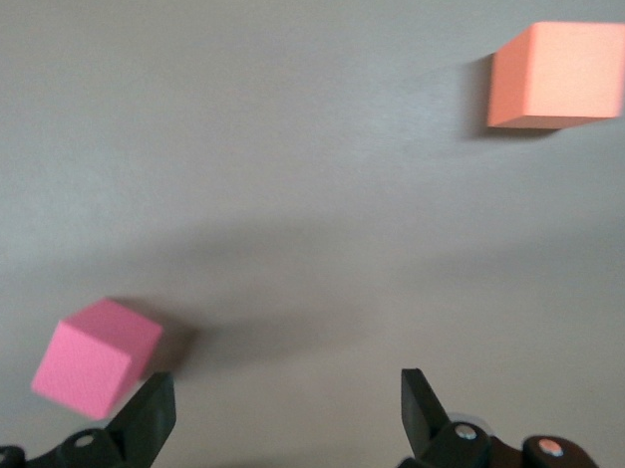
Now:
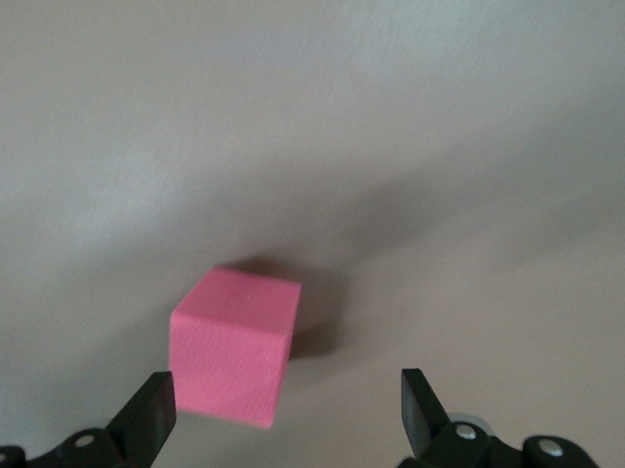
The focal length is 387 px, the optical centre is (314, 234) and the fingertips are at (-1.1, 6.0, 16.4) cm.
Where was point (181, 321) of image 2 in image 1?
[68, 330]
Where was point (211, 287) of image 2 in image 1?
[98, 310]
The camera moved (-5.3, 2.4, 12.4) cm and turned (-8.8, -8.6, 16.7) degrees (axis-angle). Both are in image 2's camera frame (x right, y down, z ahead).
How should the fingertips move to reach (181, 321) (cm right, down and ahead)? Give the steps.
Match in image 1: (68, 330)
Lens distortion: small, but the point shifts too little to triangulate reliably
Depth by eye ≈ 19.3 cm
Right of the camera = (x − centre x) × depth / focal length = (181 − 314) × 19.3 / 387 = -6.6 cm
Down from the camera = (y − centre y) × depth / focal length = (321 − 234) × 19.3 / 387 = 4.3 cm
From the fingertips = (right, down, depth) − fingertips = (-6.6, 4.3, 19.3) − (-1.1, 6.0, 16.4) = (-5.5, -1.7, 2.9) cm
Would closing now pinch that exact spot? no
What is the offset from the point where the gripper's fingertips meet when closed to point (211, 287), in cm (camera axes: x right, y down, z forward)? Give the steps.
Match in image 1: (98, 310)
Lens distortion: small, but the point shifts too little to triangulate reliably
Depth by eye ≈ 22.5 cm
Right of the camera = (x − centre x) × depth / focal length = (211 − 314) × 22.5 / 387 = -6.0 cm
Down from the camera = (y − centre y) × depth / focal length = (287 − 234) × 22.5 / 387 = 3.1 cm
From the fingertips = (right, down, depth) − fingertips = (-6.0, 3.1, 22.5) − (-1.1, 6.0, 16.4) = (-4.9, -2.9, 6.1) cm
Would closing now pinch that exact spot? no
